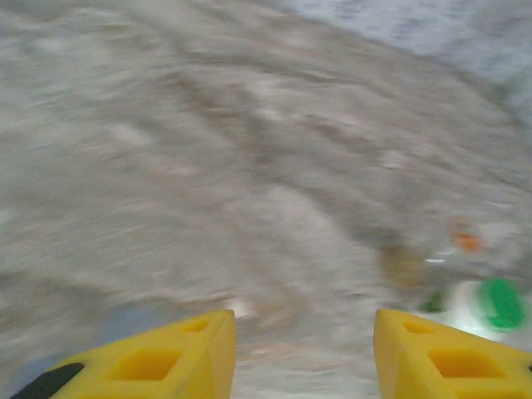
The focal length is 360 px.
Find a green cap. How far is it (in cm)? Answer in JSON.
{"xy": [501, 303], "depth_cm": 27.6}
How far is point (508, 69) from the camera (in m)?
0.736
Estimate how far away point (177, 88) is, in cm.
36.9
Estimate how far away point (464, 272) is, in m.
0.430
